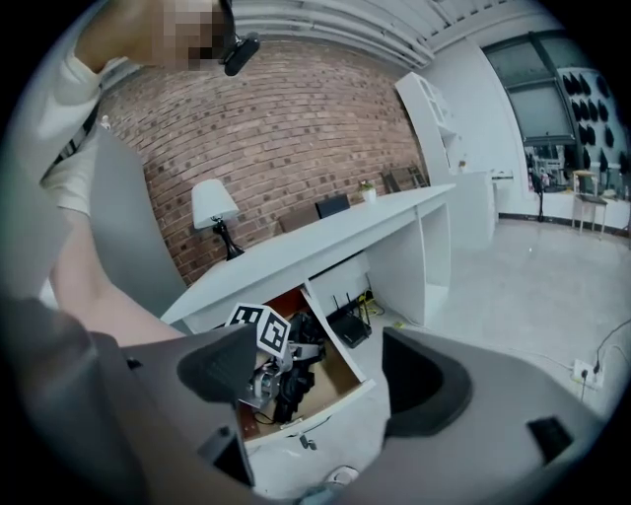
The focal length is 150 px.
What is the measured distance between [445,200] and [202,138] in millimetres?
1351

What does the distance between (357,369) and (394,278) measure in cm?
68.4

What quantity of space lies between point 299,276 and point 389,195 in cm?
85.2

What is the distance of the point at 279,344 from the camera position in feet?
0.660

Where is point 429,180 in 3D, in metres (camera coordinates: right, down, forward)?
(1.228, -0.789, 1.333)

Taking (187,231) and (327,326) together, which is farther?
(187,231)

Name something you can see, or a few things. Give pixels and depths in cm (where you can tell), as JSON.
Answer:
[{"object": "router", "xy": [350, 324], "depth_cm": 92.0}, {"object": "drawer", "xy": [324, 408]}, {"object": "umbrella", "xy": [293, 386], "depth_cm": 27.1}]

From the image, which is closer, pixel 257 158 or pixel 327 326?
pixel 327 326

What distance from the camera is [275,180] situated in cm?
79.2

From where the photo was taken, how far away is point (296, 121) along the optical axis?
2.522ft

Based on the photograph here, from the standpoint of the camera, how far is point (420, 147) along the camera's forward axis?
1.280 m

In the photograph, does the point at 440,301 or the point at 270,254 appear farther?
the point at 440,301

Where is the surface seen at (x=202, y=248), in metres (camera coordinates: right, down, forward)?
(-0.629, -0.022, 0.687)

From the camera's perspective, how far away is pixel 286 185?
32.37 inches

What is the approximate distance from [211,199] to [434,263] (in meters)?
1.294

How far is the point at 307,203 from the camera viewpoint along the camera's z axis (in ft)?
2.922

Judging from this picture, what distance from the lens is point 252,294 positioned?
30.9 centimetres

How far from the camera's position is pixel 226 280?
332 millimetres
